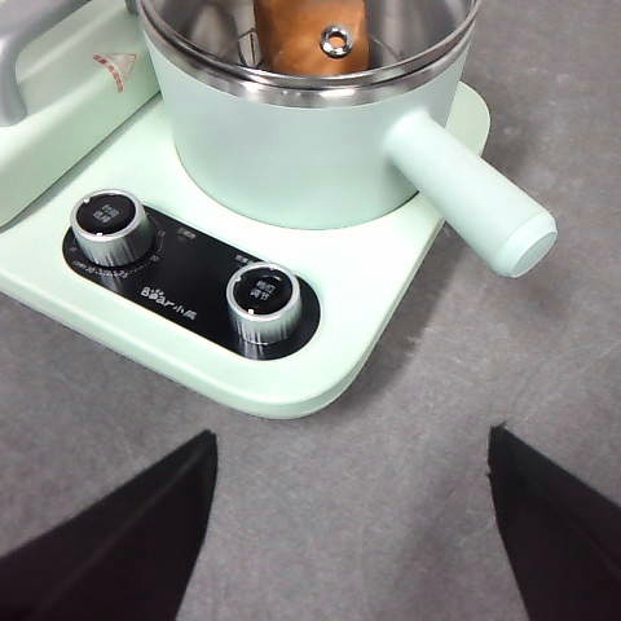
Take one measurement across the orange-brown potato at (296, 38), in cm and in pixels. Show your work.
Actual size ≈ 5.7 cm
Endpoints: (258, 38), (369, 38)
Size in pixels = 369 - 258 = 111 px
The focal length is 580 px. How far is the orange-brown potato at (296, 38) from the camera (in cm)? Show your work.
Distance = focal length × actual size / size in pixels = 580 × 5.7 / 111 = 29.8 cm
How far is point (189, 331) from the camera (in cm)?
26.7
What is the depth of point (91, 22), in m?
0.319
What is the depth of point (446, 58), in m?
0.257
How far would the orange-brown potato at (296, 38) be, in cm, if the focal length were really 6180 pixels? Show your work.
Distance = focal length × actual size / size in pixels = 6180 × 5.7 / 111 = 317.4 cm
